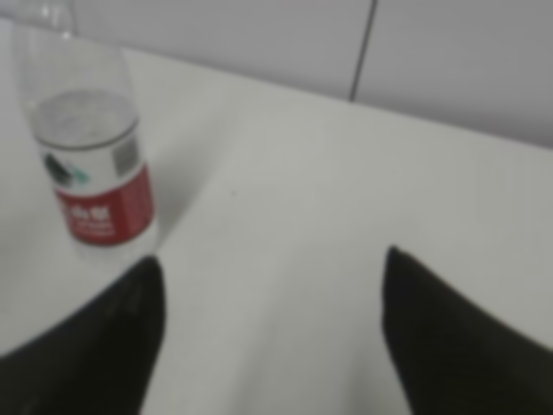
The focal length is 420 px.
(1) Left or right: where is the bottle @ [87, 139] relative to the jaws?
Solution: Left
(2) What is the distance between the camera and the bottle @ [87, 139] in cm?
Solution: 24.7 cm
